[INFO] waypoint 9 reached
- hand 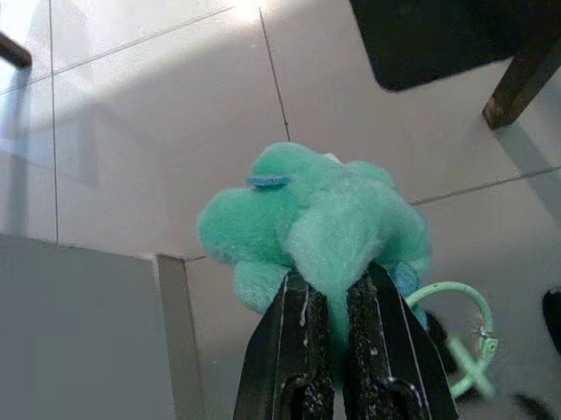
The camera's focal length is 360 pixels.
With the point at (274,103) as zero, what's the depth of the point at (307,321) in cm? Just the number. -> -74.8
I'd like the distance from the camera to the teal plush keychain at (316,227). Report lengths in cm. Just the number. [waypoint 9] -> 9.0
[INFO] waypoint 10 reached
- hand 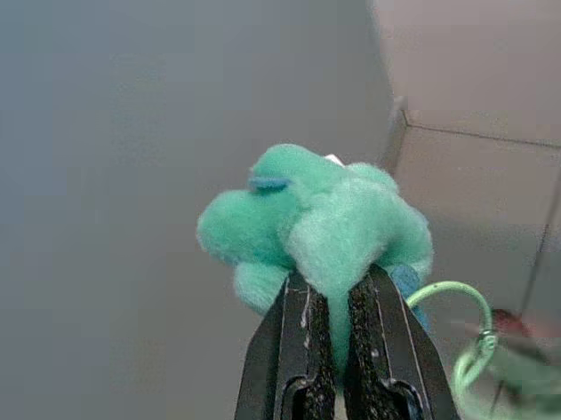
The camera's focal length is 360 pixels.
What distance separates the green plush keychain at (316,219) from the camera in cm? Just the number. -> 8.9
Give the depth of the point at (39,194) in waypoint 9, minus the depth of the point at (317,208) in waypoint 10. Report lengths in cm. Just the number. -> 84.4
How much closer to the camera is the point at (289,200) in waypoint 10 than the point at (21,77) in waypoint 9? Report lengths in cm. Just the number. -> 93.9
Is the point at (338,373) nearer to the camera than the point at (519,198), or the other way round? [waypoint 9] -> point at (338,373)
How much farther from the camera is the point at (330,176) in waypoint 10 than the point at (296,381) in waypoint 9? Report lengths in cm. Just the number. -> 3.8
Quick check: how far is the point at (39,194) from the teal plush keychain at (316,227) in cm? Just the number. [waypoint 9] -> 105.7
